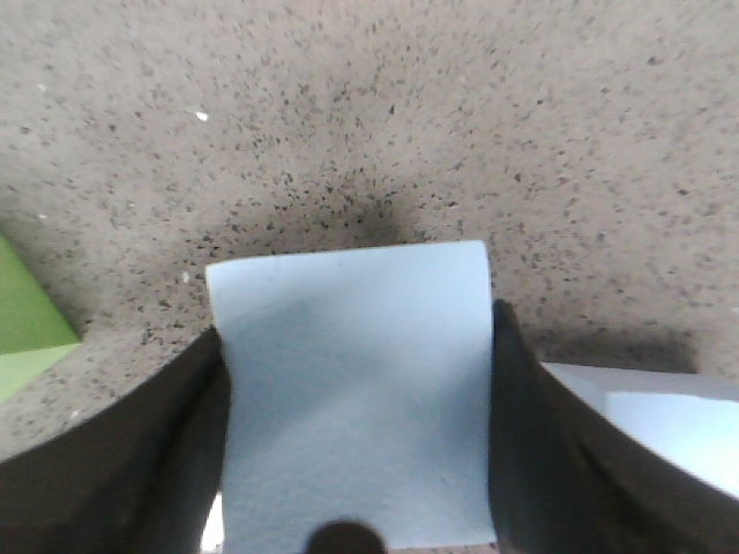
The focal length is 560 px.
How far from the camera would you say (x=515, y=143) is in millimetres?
212

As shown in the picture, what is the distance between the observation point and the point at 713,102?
21.4cm

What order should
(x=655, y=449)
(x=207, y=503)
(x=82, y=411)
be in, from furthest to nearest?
(x=82, y=411) → (x=655, y=449) → (x=207, y=503)

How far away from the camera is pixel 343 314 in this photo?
0.365 feet

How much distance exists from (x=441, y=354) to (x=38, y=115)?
18.1 centimetres

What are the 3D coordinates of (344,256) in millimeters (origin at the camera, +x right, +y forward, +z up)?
(-5, 111, -1)

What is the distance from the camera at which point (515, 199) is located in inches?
8.28

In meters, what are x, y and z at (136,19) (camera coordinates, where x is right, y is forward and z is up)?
(-0.087, 0.213, 0.087)

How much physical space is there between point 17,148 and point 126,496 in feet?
0.598

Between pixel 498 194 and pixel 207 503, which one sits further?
pixel 498 194

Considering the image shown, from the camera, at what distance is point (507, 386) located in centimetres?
10.6

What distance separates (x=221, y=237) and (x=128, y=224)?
0.034 m

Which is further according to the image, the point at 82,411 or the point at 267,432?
the point at 82,411

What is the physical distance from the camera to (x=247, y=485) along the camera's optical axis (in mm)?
110

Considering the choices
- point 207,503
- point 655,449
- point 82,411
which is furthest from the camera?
point 82,411

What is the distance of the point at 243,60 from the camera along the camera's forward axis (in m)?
0.212

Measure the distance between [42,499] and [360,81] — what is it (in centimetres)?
17.8

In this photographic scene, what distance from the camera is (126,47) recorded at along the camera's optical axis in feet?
0.695

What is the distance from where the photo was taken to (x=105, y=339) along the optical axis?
0.204m

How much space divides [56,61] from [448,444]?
0.646 feet

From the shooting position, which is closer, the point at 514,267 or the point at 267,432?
the point at 267,432

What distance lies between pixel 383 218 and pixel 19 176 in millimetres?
134

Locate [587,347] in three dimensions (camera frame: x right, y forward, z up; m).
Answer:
(0.078, 0.206, -0.035)
